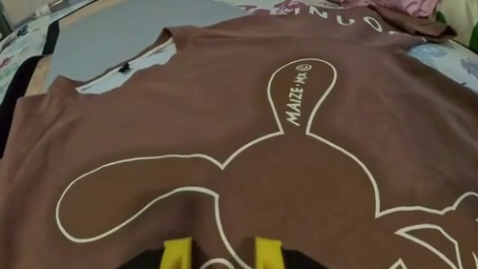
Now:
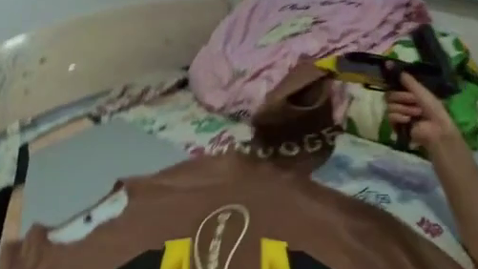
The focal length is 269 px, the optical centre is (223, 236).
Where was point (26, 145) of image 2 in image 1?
[56, 22]
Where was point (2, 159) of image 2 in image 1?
[30, 39]
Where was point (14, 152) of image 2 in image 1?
[43, 30]
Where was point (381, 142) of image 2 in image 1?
[471, 48]
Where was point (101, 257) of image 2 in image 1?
[140, 104]
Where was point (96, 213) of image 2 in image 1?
[137, 63]
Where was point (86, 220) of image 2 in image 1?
[123, 71]
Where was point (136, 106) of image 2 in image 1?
out of view
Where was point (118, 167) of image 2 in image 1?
[164, 25]
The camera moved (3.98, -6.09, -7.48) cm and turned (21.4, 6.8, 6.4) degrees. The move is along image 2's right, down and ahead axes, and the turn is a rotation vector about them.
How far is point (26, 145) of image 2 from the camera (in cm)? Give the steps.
Match in image 1: (56, 22)
Lens distortion: too large to triangulate
Depth: about 111.2 cm
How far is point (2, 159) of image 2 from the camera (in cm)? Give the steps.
Match in image 1: (30, 39)
Lens distortion: too large to triangulate
Depth: about 102.7 cm
